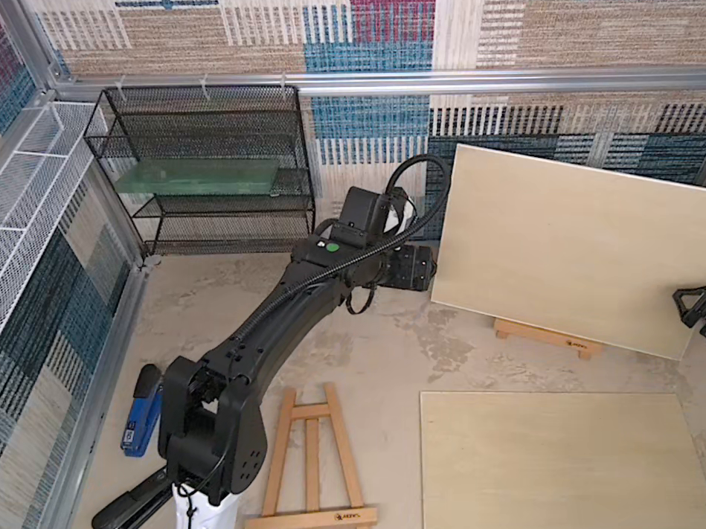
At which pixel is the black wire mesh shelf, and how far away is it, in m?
(190, 165), 1.084 m
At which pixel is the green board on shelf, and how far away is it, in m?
(149, 175), 1.003 m
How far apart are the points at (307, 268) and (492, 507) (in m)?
0.487
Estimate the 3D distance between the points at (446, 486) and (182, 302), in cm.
63.1
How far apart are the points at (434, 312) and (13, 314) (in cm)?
70.1
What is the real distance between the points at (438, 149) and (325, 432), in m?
0.575
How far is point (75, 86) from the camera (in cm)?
93.9
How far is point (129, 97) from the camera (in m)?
0.942
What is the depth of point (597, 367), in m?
1.037
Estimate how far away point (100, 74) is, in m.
0.951
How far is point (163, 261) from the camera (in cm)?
122.7
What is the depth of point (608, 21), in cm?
90.3
